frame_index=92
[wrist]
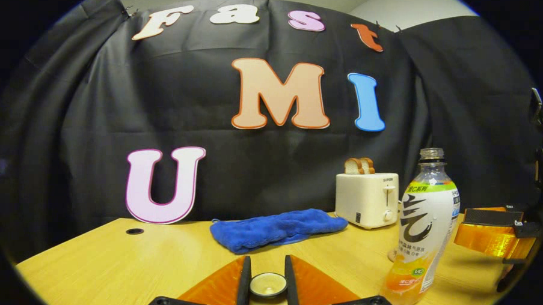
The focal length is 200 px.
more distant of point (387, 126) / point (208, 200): Point (387, 126)
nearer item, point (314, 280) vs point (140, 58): Point (314, 280)
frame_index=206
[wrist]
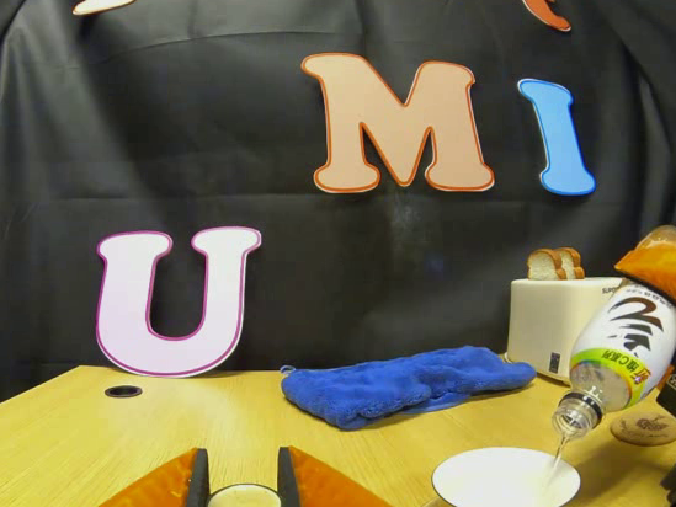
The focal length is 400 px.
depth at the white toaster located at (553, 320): 52.8 centimeters
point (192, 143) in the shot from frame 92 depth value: 60.8 centimeters
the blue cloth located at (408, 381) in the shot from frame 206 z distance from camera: 44.5 centimeters
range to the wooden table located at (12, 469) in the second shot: 19.5 centimeters
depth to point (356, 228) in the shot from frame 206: 69.5 centimeters
